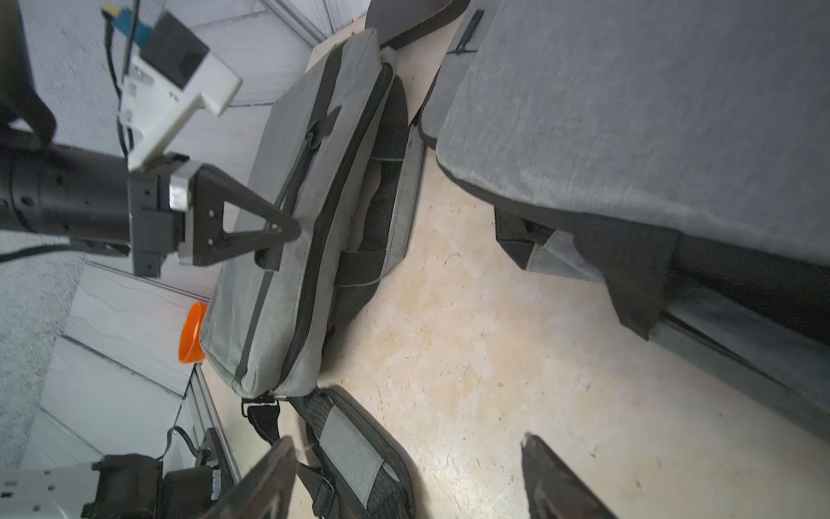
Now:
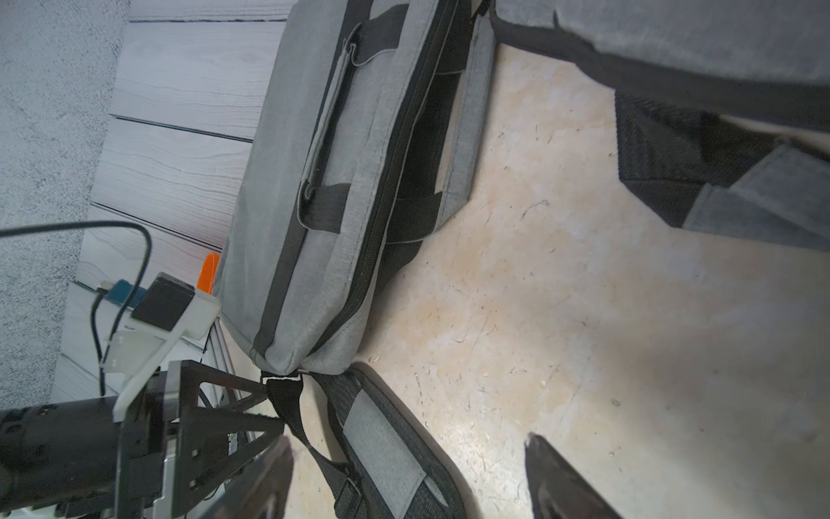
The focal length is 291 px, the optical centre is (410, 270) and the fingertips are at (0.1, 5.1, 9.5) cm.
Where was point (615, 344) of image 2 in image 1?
[498, 346]
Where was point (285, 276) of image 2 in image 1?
[257, 313]
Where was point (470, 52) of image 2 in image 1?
[406, 152]
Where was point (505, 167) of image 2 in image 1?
[433, 229]
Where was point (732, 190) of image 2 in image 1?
[544, 247]
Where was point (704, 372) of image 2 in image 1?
[542, 357]
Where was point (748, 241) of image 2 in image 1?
[557, 276]
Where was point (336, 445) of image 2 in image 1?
[313, 455]
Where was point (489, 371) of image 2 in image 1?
[427, 376]
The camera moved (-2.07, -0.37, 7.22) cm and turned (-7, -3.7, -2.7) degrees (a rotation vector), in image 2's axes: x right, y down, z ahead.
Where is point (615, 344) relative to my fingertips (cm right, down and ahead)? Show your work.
In image 1: (498, 346)
Lens distortion: small
Without the rotation = (498, 346) rotated by (7, 3.7, 2.7) degrees = (514, 315)
Disparity in x = 514 − 615 = -101 px
Pixels from centre = 514 − 410 = 104 px
Depth = (focal length × move right − pixels from centre × move ahead) ÷ disparity = (291 × (-2.07) − 104 × 7.22) ÷ (-101) = (-602.37 − 750.88) ÷ (-101) = -1353.25 ÷ (-101) = 13.4 cm
Right of the camera ≈ 9.5 cm
Down from the camera ≈ 3.2 cm
From the fingertips = (right, down, depth) − fingertips = (9.5, 3.2, 13.4) − (0.1, 5.1, 9.5) = (9.4, -1.9, 3.9) cm
Would closing now pinch that exact spot? no
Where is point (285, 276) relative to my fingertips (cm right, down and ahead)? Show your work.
In image 1: (257, 313)
Lens distortion: small, but non-square pixels can throw off triangulation
Estimated depth ≈ 25.9 cm
Right of the camera = (x − centre x) × depth ÷ focal length = (285 − 410) × 25.9 ÷ 291 = -11.1 cm
Down from the camera = (y − centre y) × depth ÷ focal length = (276 − 270) × 25.9 ÷ 291 = 0.5 cm
From the fingertips = (right, down, depth) − fingertips = (-11.1, 0.5, 25.9) − (0.1, 5.1, 9.5) = (-11.2, -4.6, 16.4) cm
Would closing now pinch that exact spot? no
